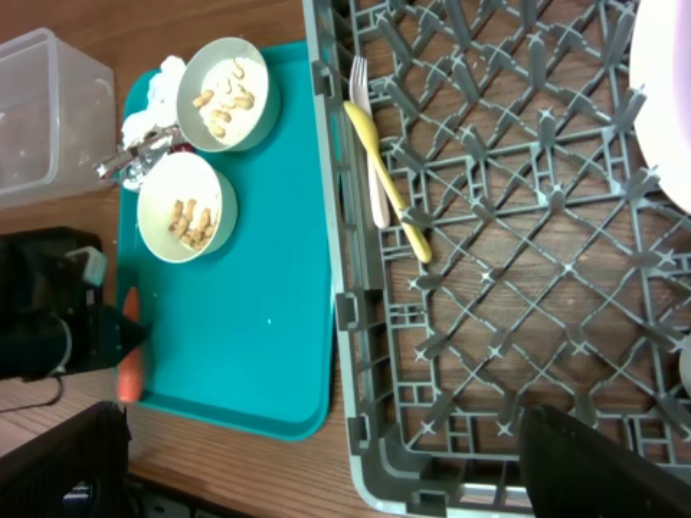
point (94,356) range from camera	458 mm
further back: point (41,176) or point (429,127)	point (41,176)
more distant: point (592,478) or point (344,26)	point (344,26)
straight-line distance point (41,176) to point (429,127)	573 mm
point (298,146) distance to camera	495 mm
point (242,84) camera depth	509 mm
